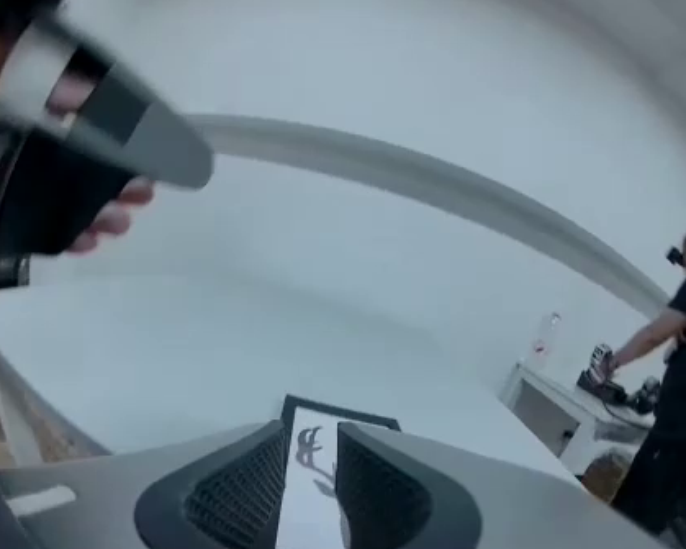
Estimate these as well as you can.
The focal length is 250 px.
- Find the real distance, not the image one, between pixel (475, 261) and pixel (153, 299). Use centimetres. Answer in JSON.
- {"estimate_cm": 121.9}
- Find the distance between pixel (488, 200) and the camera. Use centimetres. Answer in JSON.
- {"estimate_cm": 107.9}
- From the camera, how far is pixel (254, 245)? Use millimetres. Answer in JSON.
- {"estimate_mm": 1147}
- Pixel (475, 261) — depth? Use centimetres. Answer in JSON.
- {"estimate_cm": 108.9}
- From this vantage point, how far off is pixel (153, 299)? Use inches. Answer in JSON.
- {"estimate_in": 18.5}
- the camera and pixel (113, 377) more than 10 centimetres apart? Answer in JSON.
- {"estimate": true}
